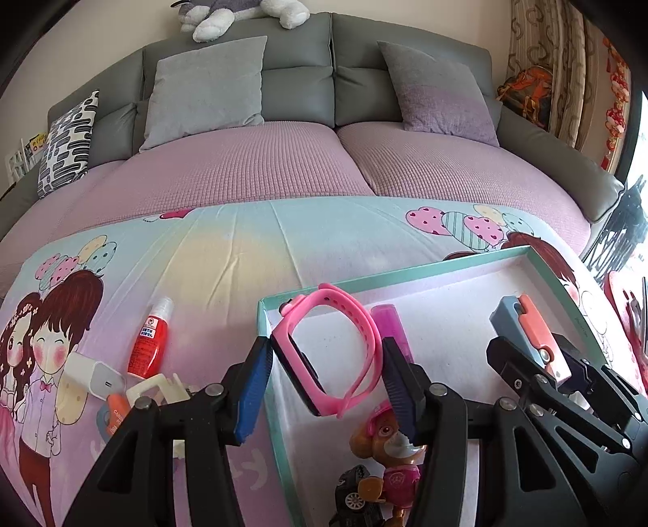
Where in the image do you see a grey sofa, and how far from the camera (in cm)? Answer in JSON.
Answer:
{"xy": [324, 81], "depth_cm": 66.7}

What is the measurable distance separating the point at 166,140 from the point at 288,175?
0.50 meters

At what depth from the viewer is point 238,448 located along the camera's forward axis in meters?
0.12

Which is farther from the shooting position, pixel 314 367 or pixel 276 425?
pixel 314 367

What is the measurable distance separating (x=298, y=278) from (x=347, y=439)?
0.13 meters

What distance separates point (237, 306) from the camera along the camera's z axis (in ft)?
0.64

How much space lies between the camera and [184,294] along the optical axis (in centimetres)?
19.8

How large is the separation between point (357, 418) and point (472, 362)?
9.7cm

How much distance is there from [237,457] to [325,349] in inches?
3.79

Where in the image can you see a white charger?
(94, 374)

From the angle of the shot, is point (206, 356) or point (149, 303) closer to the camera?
point (206, 356)

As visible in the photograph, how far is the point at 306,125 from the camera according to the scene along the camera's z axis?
0.65 metres

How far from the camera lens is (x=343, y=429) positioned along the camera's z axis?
0.13 meters

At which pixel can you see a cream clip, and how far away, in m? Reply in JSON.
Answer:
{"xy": [151, 391], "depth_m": 0.121}

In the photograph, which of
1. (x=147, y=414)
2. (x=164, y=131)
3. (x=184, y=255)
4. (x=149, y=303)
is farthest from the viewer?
(x=164, y=131)

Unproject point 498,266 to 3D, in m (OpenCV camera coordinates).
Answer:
(0.184, -0.013, 0.213)

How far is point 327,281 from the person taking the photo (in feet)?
0.69

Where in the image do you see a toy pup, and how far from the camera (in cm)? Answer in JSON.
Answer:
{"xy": [388, 446], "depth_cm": 9.5}

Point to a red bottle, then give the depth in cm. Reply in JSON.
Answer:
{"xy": [149, 340], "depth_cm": 15.1}

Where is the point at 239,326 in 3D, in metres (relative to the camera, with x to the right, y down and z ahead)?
(-0.064, 0.037, 0.181)

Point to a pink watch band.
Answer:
(328, 348)

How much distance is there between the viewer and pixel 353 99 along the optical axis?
68.4 cm

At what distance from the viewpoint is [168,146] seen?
20.33 inches
